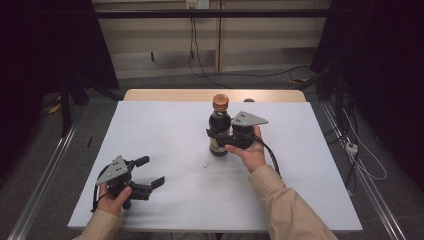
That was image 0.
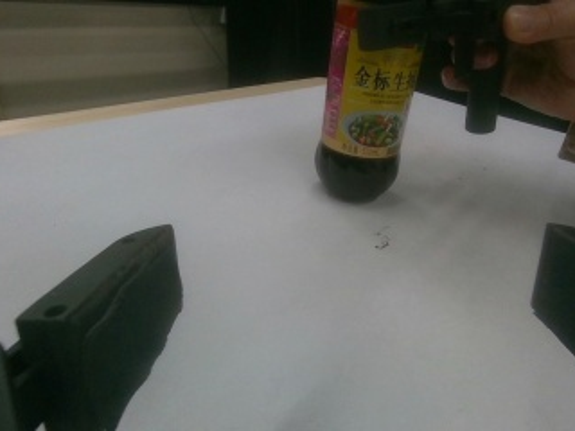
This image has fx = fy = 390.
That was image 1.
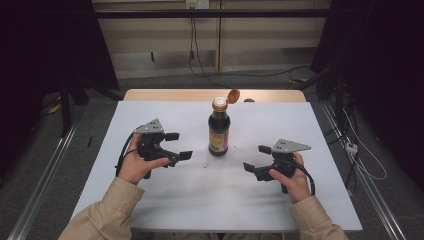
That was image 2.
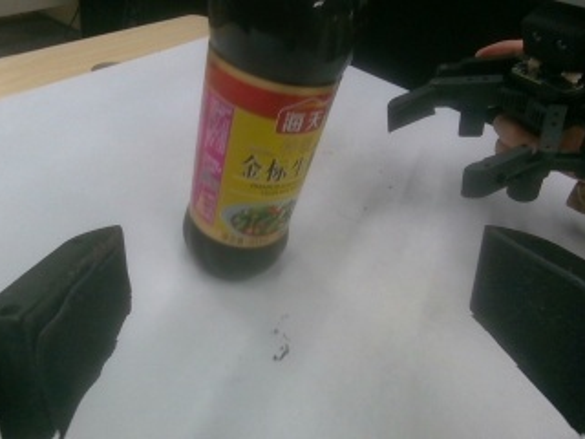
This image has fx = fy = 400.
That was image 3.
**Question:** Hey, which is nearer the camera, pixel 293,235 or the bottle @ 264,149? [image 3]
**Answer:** bottle @ 264,149

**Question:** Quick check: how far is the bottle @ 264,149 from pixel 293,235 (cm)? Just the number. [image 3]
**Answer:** 12.1

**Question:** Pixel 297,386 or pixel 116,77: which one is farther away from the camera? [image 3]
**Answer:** pixel 116,77

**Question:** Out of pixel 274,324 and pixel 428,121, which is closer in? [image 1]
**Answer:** pixel 274,324

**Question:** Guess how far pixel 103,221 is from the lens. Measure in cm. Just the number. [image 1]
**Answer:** 25.2

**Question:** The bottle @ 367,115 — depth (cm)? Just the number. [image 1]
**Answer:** 25.8

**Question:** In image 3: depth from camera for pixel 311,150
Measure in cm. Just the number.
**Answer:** 19.3

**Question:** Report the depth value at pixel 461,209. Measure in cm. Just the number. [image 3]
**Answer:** 36.9

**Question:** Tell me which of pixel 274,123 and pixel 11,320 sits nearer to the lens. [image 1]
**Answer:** pixel 11,320

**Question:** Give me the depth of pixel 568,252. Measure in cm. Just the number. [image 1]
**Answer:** 7.3

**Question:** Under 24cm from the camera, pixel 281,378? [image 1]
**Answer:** Yes.

